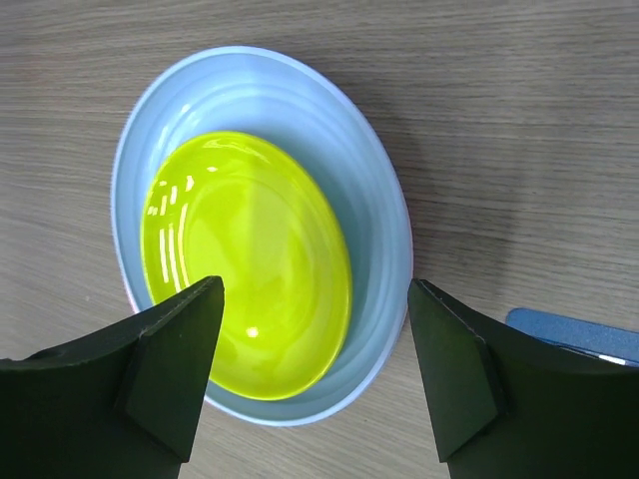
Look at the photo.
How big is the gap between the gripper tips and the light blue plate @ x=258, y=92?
Roughly 4.3 inches.
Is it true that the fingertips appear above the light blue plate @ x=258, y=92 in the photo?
No.
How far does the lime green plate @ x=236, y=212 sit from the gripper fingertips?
Roughly 3.6 inches.
